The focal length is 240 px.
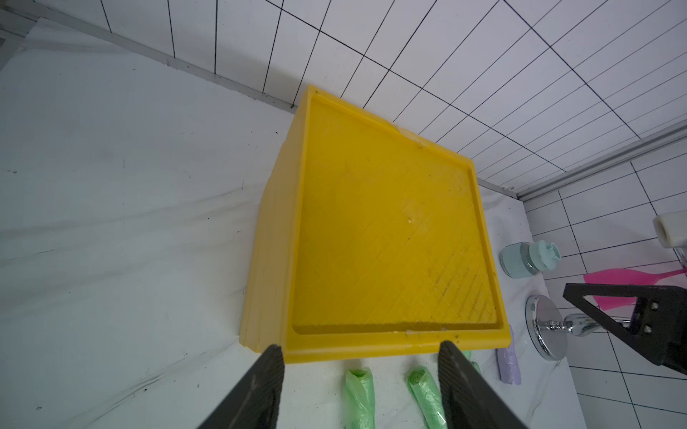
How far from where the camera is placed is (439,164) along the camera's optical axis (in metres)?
0.254

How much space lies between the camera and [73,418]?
8.61 inches

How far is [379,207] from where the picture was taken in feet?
0.636

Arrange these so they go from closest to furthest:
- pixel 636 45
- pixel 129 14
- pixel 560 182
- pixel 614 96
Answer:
pixel 129 14
pixel 636 45
pixel 614 96
pixel 560 182

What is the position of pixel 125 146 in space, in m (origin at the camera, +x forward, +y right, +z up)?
(0.305, -0.292, 0.083)

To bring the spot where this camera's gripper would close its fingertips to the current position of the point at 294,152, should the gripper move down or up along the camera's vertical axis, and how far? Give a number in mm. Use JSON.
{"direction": "up", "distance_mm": 97}

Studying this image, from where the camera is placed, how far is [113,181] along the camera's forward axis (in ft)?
0.944

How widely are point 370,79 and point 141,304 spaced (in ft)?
1.497

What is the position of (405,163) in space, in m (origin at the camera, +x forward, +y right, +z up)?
(0.227, 0.048, 0.045)

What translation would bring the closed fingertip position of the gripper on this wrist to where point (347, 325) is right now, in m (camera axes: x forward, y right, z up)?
(0.053, -0.004, -0.013)

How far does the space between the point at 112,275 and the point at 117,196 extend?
0.289 ft

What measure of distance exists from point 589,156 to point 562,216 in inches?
6.89

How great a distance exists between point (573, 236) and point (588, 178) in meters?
0.166

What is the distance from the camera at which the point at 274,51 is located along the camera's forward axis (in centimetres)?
39.2

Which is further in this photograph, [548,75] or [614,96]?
[614,96]

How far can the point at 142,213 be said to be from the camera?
292 mm

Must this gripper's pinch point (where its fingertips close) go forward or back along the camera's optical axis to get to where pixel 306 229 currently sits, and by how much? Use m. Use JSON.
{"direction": "forward", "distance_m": 0.061}

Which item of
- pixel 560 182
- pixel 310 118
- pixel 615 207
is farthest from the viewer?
pixel 560 182

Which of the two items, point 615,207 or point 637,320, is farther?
point 615,207

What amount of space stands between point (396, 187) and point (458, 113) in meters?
0.407

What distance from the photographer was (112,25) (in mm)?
349

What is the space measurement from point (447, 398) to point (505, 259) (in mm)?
645

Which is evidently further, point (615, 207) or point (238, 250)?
point (615, 207)

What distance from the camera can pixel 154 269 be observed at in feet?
0.919

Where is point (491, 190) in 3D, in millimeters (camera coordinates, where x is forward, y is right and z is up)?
(727, 411, 70)

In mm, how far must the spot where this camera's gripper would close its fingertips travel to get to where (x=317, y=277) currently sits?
60

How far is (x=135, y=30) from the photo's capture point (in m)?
0.357
